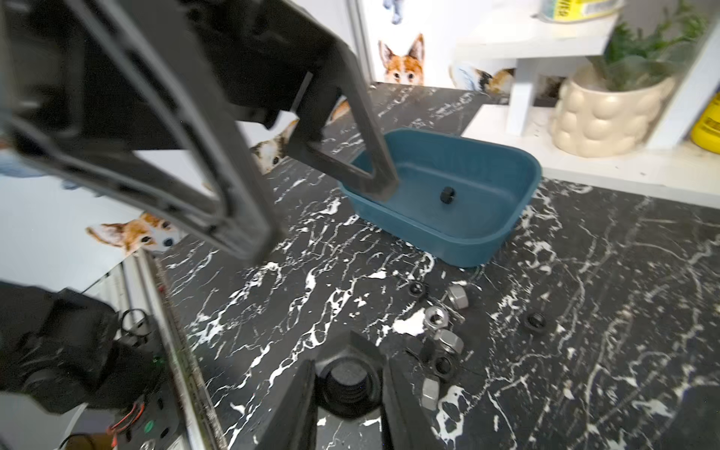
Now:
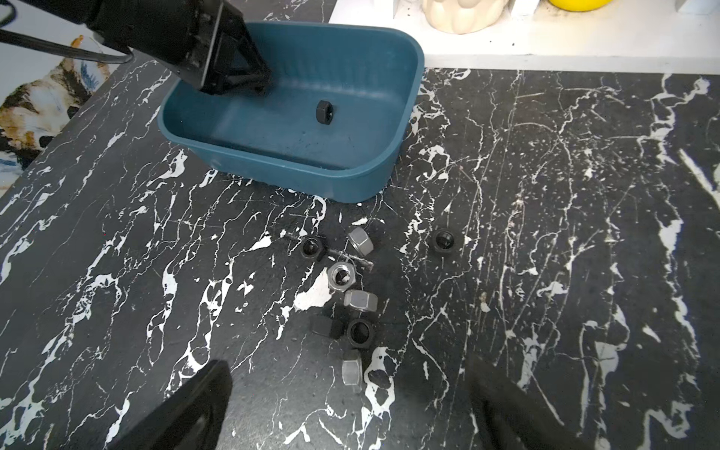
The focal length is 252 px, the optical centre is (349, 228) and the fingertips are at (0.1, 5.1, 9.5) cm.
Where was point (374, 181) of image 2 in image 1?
[478, 255]
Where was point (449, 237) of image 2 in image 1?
[541, 320]
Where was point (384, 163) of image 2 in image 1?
[490, 243]
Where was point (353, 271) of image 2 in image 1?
[446, 317]
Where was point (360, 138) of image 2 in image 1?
[473, 219]
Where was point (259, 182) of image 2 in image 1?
[386, 231]
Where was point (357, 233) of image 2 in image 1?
[456, 290]
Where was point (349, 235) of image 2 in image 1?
[449, 290]
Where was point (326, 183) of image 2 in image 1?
[440, 245]
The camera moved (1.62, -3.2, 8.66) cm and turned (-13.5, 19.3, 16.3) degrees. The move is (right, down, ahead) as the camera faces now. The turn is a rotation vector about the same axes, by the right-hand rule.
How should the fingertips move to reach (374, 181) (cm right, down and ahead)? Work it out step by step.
Same point in image 1: (478, 255)
Lens distortion: small
Corrected for the turn = (478, 255) rotated by (13.5, -19.3, -16.3) degrees = (379, 173)
Disparity in y = 173 − 181 = -8 px, too small to triangulate
Estimated depth ≈ 21.6 cm
Right of the camera ≈ 2.1 cm
Down from the camera ≈ -3.7 cm
Offset = (right, down, depth) − fingertips = (2.1, -3.7, 21.6) − (0.1, 5.1, 9.5) = (2.0, -8.8, 12.1) cm
If I closed now, would that point be between the fingertips? no
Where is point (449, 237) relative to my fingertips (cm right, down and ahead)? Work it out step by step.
Same point in image 1: (541, 320)
Lens distortion: small, but non-square pixels can throw off triangulation
Estimated depth ≈ 21.6 cm
Right of the camera = (x − centre x) × depth / focal length = (449 − 349) × 21.6 / 252 = 8.6 cm
Down from the camera = (y − centre y) × depth / focal length = (237 − 228) × 21.6 / 252 = 0.8 cm
Offset = (right, down, depth) − fingertips = (8.6, 0.8, 21.6) − (0.1, 5.1, 9.5) = (8.5, -4.3, 12.1) cm
If I closed now, would that point be between the fingertips? no
